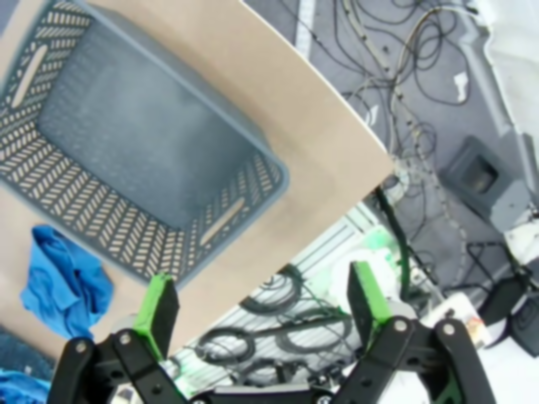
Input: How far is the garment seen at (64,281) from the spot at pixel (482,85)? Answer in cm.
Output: 186.0
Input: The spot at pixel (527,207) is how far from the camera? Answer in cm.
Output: 123.4
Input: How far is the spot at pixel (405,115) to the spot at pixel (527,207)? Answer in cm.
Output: 87.3
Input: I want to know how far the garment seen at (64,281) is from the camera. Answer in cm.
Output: 40.3
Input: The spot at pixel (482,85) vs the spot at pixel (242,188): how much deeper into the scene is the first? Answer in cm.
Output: 88.5
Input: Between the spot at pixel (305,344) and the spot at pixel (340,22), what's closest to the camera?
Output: spot at pixel (305,344)
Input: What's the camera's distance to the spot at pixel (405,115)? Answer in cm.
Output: 131.8
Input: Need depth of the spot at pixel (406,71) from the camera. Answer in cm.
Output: 120.2
